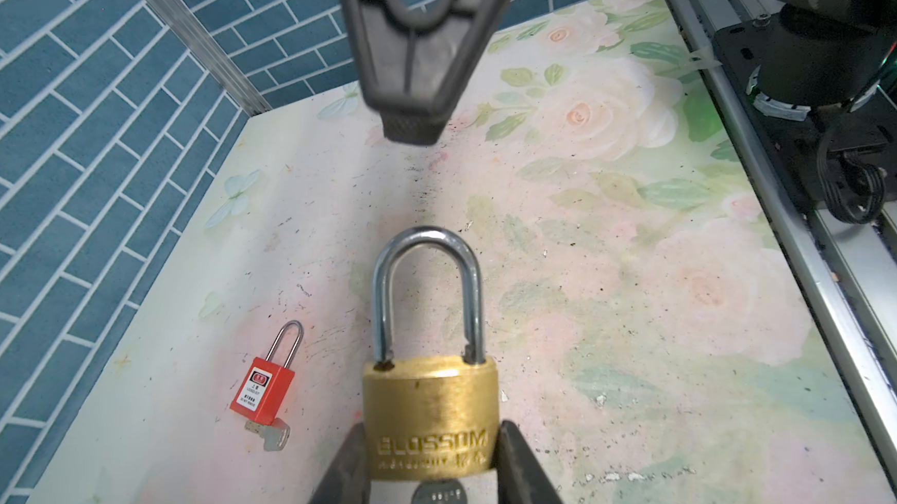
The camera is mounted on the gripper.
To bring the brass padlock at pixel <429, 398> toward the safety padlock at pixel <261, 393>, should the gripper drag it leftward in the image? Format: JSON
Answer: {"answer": "yes"}
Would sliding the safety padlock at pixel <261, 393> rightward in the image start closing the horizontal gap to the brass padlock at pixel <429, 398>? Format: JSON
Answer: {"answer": "yes"}
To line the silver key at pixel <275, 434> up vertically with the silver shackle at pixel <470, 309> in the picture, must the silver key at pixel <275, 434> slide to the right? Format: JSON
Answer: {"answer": "yes"}
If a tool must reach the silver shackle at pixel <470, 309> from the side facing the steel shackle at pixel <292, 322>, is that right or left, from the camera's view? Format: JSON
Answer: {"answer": "left"}
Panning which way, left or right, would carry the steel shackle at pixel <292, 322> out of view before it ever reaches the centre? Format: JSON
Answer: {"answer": "right"}
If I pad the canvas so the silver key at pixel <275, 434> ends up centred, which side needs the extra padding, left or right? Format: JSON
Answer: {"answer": "left"}
